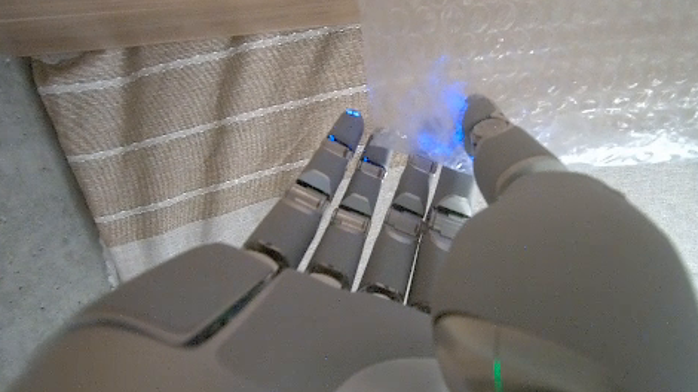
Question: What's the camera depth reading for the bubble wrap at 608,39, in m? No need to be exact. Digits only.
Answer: 0.12

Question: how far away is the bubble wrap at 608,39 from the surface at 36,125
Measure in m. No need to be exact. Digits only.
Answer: 0.86

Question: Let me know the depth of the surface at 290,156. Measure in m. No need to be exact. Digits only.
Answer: 0.72

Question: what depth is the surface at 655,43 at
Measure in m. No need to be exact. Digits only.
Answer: 0.11

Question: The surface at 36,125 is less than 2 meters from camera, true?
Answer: Yes.

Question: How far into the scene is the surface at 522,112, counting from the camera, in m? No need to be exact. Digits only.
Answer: 0.12

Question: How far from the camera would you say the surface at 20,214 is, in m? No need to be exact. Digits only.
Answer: 0.63

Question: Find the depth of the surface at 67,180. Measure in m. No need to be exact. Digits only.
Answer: 0.72

